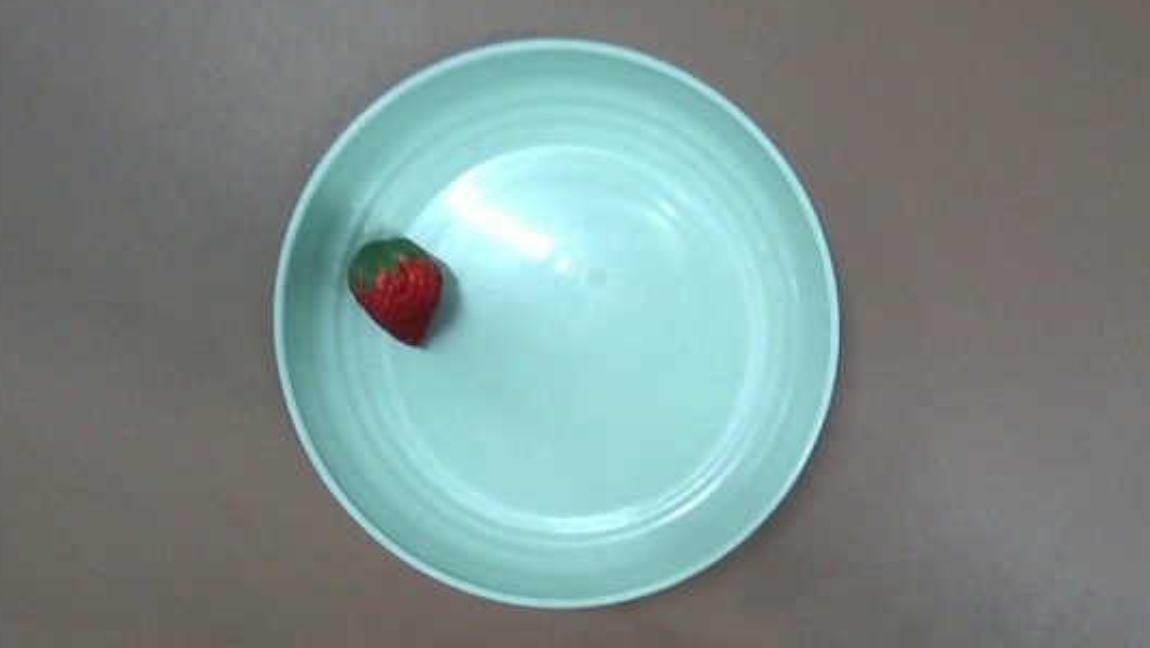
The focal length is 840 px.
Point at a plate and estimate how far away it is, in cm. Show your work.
Pixel: (611, 402)
Edges: (556, 39), (556, 608)
Size in the image = 608 - 39 = 569 px
Real size ≈ 19.9 cm
Distance from the camera = focal length · real size / size in the image = 840 · 19.9 / 569 = 29.4 cm
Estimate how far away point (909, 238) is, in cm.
32.1
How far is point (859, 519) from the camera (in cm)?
33.3
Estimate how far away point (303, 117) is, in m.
0.309
